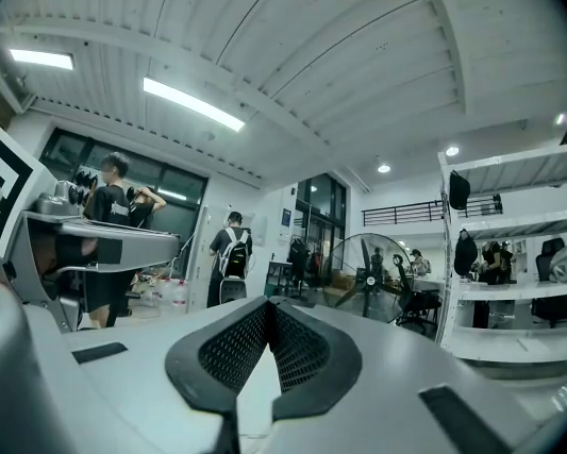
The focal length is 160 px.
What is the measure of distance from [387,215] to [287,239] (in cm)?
523.2

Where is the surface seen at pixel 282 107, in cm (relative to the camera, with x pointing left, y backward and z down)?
(-1.1, -168.7, -145.8)

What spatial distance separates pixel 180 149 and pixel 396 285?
3.757 m

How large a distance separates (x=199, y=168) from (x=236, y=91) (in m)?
1.925

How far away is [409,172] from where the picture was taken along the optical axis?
5.629 meters

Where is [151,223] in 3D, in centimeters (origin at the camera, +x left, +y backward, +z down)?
(244.3, -243.7, -3.5)

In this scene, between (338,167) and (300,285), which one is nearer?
(338,167)

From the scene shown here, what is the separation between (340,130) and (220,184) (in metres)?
2.451

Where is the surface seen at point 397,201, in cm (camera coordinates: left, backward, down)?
(-497.8, -626.3, -105.5)

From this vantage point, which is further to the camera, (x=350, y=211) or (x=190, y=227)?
(x=350, y=211)

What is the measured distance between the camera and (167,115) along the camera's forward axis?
5.744 feet

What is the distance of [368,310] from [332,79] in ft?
7.240

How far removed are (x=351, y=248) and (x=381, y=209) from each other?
6.786 meters

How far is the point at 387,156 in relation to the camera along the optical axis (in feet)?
16.839

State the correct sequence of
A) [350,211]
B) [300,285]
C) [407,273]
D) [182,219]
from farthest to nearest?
[350,211], [300,285], [182,219], [407,273]

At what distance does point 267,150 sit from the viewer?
260.0 centimetres

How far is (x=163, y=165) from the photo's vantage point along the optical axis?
2.611 meters

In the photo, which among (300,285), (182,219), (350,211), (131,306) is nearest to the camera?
(131,306)

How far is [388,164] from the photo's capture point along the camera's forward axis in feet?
18.080

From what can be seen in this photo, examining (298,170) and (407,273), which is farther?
(298,170)

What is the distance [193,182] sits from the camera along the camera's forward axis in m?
3.017

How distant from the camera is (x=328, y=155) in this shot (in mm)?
2349

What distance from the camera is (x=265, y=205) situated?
12.507 ft
